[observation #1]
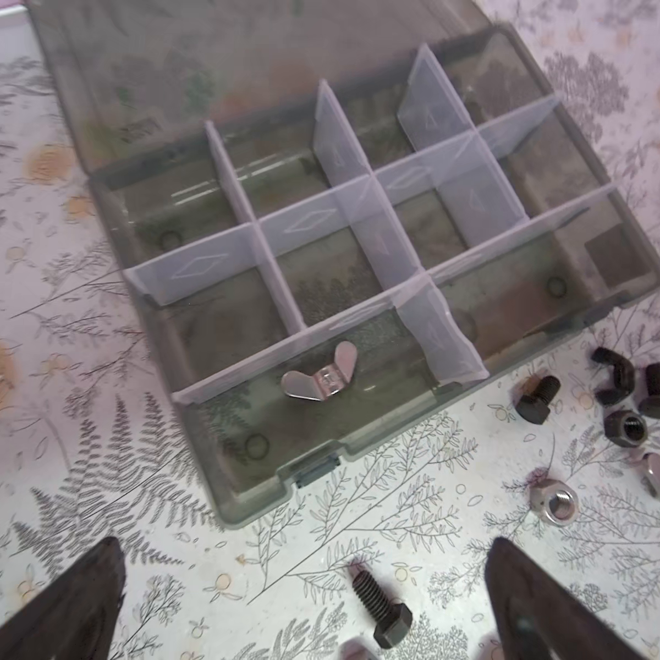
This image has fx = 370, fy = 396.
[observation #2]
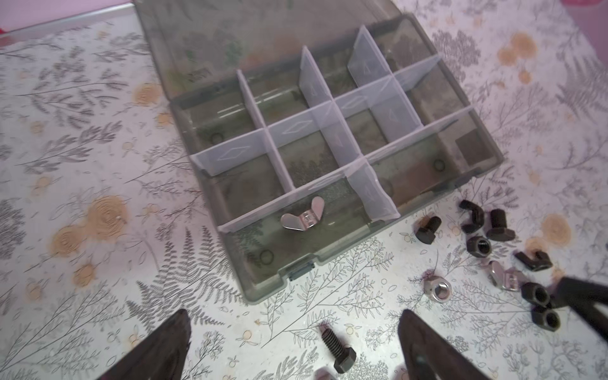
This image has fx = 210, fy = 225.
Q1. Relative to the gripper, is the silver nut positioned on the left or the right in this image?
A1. right

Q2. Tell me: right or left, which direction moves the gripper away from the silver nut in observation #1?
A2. left

